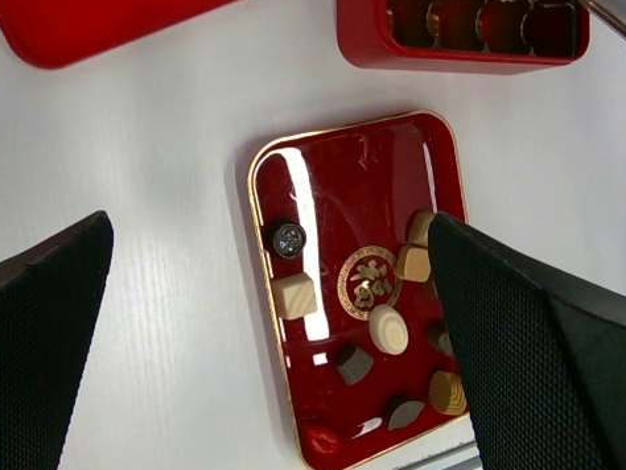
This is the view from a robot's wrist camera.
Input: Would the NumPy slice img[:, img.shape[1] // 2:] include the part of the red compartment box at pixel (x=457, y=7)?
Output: Yes.
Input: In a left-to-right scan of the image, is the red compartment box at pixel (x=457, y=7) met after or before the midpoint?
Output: After.
